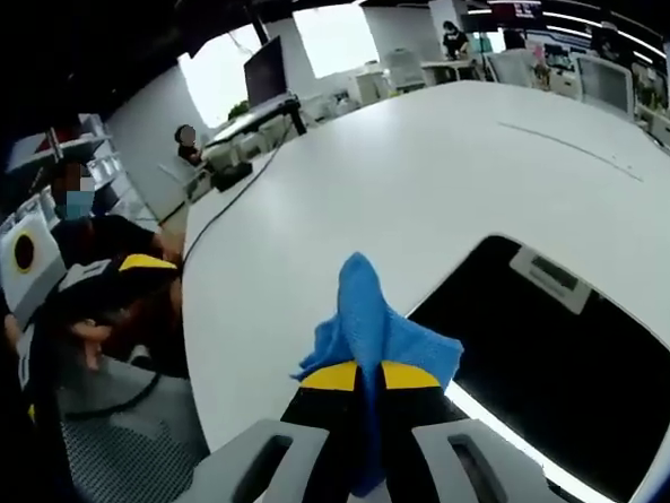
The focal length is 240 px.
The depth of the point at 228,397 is 144 millimeters.
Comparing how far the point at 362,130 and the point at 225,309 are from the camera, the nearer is the point at 225,309.
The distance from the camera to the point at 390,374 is 87 millimeters.
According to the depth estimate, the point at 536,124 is 289 millimeters from the camera.
